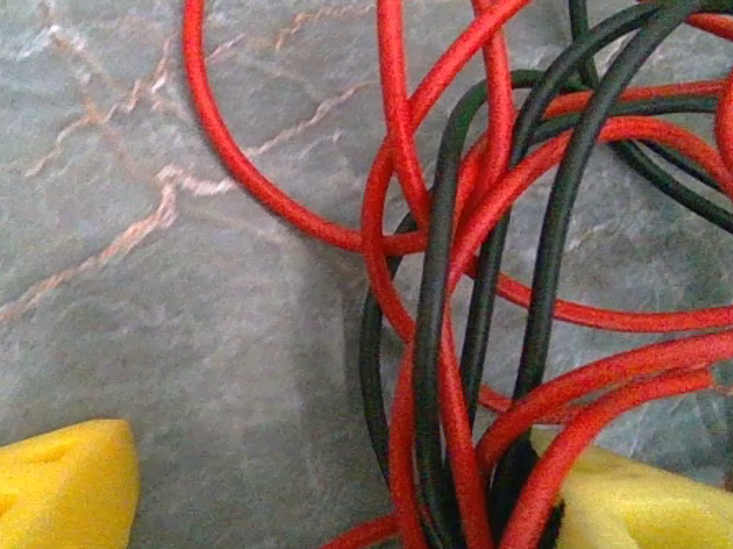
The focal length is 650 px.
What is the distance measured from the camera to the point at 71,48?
0.095 m

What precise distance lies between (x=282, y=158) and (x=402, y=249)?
0.083 feet

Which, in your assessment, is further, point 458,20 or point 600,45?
point 458,20

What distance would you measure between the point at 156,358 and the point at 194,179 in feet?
0.094

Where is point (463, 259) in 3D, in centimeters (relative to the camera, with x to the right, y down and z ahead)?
(1.3, -0.2, 8.8)

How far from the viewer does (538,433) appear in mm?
91

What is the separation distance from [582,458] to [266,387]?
47 mm

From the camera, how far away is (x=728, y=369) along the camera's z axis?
0.138 metres

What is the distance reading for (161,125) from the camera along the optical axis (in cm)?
9.9

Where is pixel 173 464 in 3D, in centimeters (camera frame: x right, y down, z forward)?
(-2.9, 2.9, 9.7)

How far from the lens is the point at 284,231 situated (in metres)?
0.106

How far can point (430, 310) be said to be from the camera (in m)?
0.083

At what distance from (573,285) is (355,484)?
0.055 m

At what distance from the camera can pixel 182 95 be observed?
0.101 m

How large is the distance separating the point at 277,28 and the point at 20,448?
0.077m

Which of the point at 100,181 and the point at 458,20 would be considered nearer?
the point at 100,181

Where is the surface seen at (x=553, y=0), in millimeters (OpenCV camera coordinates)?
(37, -55, 129)

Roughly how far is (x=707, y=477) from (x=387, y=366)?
0.071m

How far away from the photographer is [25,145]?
91 mm

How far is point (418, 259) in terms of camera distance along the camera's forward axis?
11.4 cm
